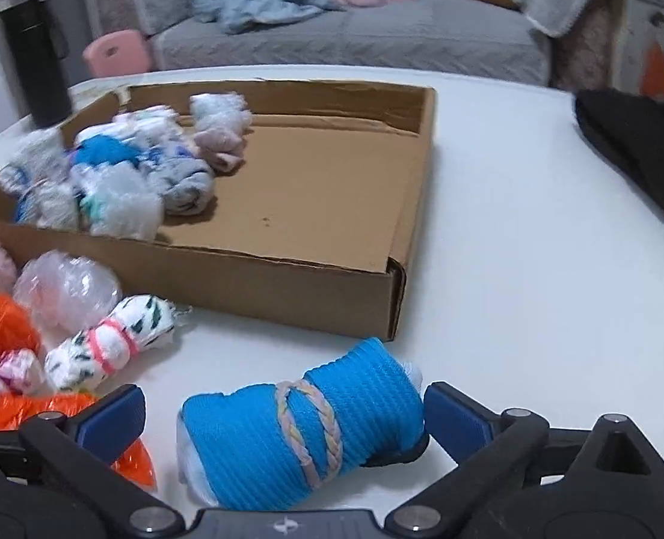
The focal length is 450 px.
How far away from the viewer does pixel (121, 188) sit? Close to 9.5 inches.
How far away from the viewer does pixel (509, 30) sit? Close to 40.9 inches.
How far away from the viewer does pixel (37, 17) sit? Close to 16.0 inches.
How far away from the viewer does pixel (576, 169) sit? Close to 13.2 inches.
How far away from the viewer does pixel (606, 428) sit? Close to 3.0 inches.
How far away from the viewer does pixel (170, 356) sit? Close to 8.3 inches.
